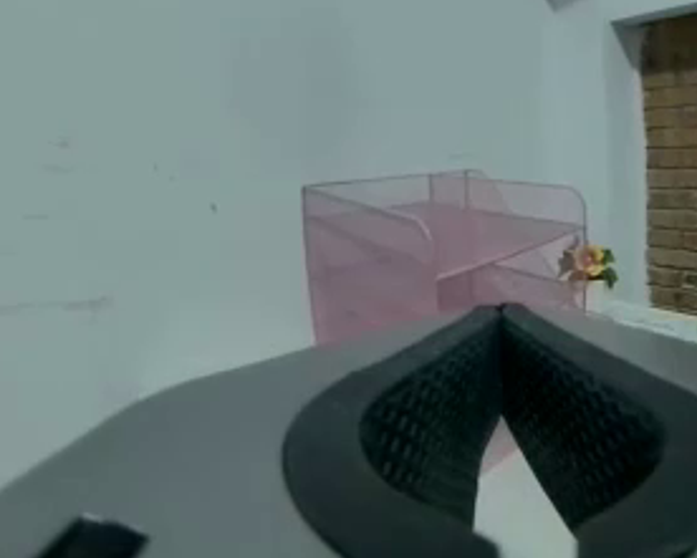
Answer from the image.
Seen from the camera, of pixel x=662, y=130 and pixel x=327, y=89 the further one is pixel x=662, y=130.
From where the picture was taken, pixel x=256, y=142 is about 563 mm away.
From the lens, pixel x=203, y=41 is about 487 mm away.
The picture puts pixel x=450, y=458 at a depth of 98 mm.
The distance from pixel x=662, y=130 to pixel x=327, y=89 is 875 mm.
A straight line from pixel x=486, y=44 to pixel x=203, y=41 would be 557 mm long.
